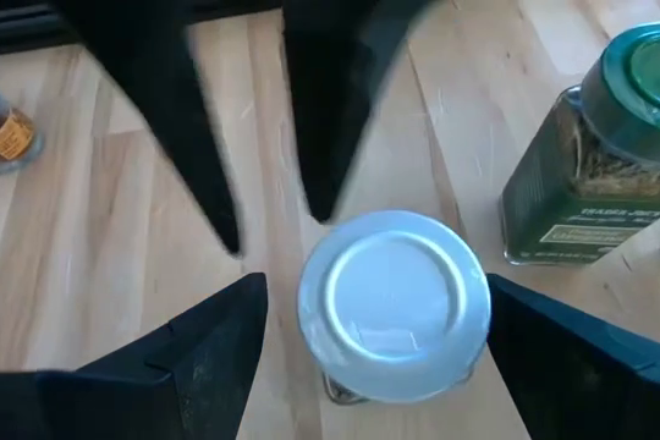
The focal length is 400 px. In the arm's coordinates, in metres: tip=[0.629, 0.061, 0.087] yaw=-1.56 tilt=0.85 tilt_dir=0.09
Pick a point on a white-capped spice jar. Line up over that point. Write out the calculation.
White-capped spice jar: pixel (394, 304)
Spot straight below the gripper: (375, 288)
Error right in the image ≈ 0.004 m
Error up in the image ≈ -0.009 m
Image right, in the arm's axes = (cos(yaw), sin(yaw)) = (cos(-1.56), sin(-1.56)) = (0.011, -1.000)
Image up, in the arm's axes = (-sin(yaw), cos(yaw)) = (1.000, 0.011)
Move = error right × image right + error up × image up = 0.004 × (0.011, -1.000) + (-0.009) × (1.000, 0.011) = (-0.009, -0.004) m
Target = tip + move = (0.629, 0.061) + (-0.009, -0.004) = (0.620, 0.057) m
Length of the move = √((-0.009)² + (-0.004)²) = 0.010 m
Lined up to begin with (within 0.02 m)? 0.010 < 0.02, so yes
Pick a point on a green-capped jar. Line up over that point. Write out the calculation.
Green-capped jar: pixel (623, 146)
Spot straight below the gripper: (375, 288)
Error right in the image ≈ 0.074 m
Error up in the image ≈ 0.040 m
Image right, in the arm's axes = (cos(yaw), sin(yaw)) = (cos(-1.56), sin(-1.56)) = (0.011, -1.000)
Image up, in the arm's axes = (-sin(yaw), cos(yaw)) = (1.000, 0.011)
Move = error right × image right + error up × image up = 0.074 × (0.011, -1.000) + 0.040 × (1.000, 0.011) = (0.041, -0.074) m
Target = tip + move = (0.629, 0.061) + (0.041, -0.074) = (0.670, -0.013) m
Length of the move = √(0.041² + (-0.074)²) = 0.085 m
Lined up to begin with (within 0.02 m)? 0.085 ≥ 0.02, so no
